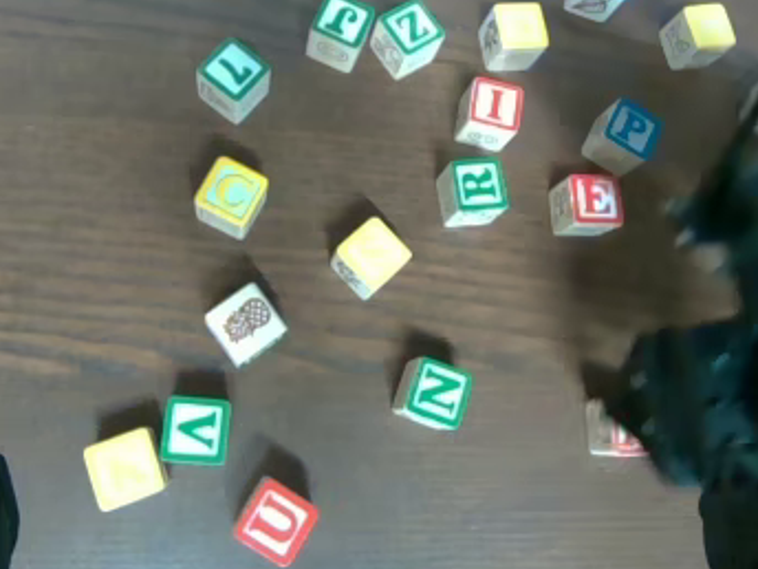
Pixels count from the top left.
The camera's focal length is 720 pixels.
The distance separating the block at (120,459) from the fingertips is 27 centimetres.
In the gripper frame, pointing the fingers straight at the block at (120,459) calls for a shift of 11 centimetres left and 17 centimetres down.
